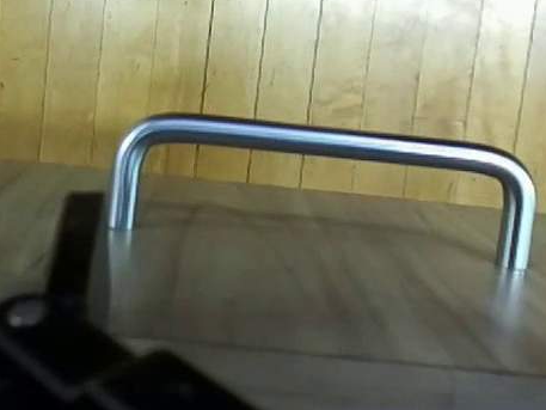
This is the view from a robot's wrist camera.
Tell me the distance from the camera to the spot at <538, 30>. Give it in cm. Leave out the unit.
97.0
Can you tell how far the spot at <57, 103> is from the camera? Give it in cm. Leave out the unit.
92.9
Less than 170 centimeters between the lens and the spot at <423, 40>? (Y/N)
Y.
